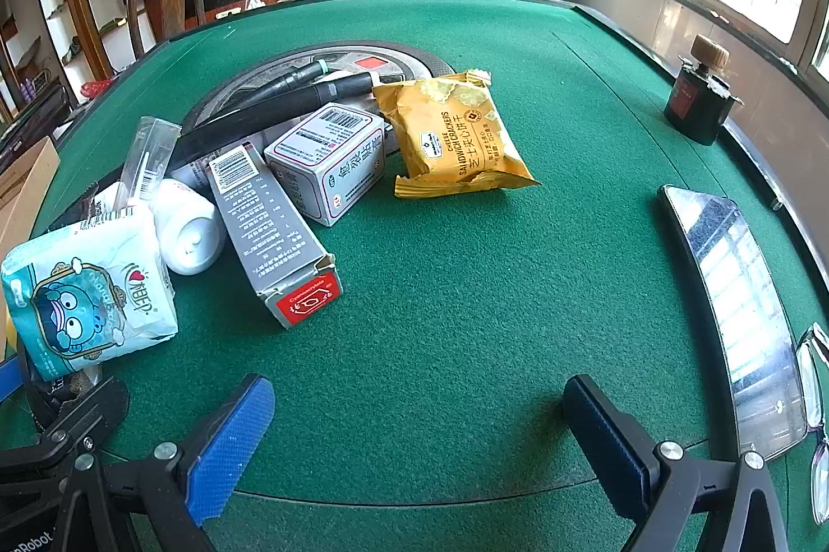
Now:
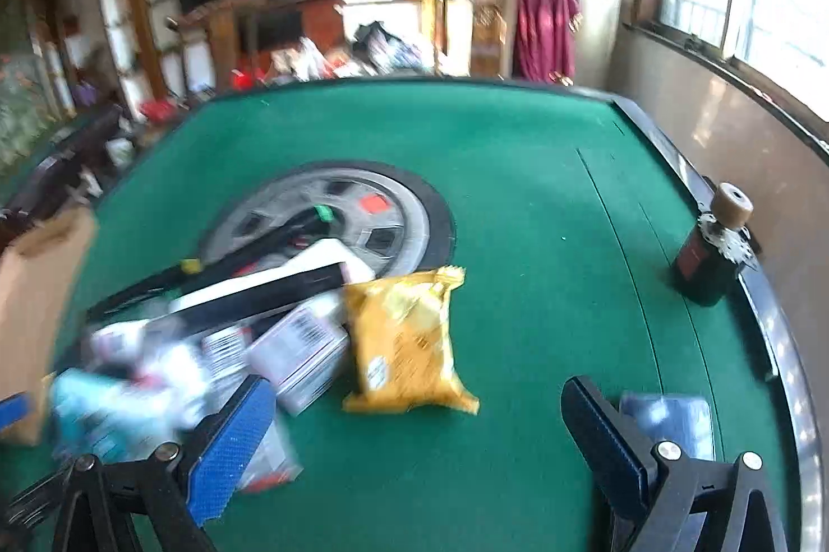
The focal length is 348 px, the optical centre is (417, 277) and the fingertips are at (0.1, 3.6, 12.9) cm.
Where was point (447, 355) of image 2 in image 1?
[501, 124]
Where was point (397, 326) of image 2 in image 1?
[442, 105]
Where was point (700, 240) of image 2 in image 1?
[687, 80]
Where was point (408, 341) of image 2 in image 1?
[456, 115]
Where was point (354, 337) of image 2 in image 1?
[394, 122]
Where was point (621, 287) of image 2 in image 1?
[626, 118]
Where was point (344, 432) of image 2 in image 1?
[396, 226]
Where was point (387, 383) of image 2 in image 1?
[443, 153]
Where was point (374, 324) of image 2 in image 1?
[417, 105]
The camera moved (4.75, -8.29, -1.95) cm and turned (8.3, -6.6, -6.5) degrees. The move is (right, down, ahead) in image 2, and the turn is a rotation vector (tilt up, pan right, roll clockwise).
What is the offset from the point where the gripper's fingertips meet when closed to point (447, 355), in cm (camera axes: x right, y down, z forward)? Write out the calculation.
In image 1: (501, 124)
Lens distortion: too large to triangulate
Depth by eye ~ 17.0 cm
Right of the camera = (x - centre x) * depth / focal length = (447 - 417) * 17.0 / 348 = 1.5 cm
Down from the camera = (y - centre y) * depth / focal length = (355 - 277) * 17.0 / 348 = 3.8 cm
From the fingertips = (right, down, depth) - fingertips = (1.5, 3.8, 17.0) - (0.1, 3.6, 12.9) = (1.4, 0.2, 4.1) cm
Between the fingers? no
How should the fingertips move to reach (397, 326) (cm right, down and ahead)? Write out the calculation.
In image 1: (442, 105)
Lens distortion: too large to triangulate
Depth by eye ~ 17.7 cm
Right of the camera = (x - centre x) * depth / focal length = (397 - 417) * 17.7 / 348 = -1.0 cm
Down from the camera = (y - centre y) * depth / focal length = (326 - 277) * 17.7 / 348 = 2.5 cm
From the fingertips = (right, down, depth) - fingertips = (-1.0, 2.5, 17.7) - (0.1, 3.6, 12.9) = (-1.1, -1.1, 4.8) cm
Between the fingers? no
